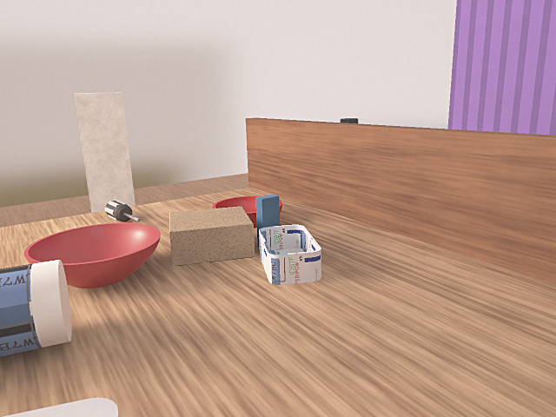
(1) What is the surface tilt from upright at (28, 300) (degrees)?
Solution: 32 deg
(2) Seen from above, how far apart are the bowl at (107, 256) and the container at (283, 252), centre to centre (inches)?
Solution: 7 in
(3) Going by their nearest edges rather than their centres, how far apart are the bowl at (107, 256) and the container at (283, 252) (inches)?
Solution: 4 in
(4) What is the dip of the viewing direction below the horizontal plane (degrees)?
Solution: 15 deg
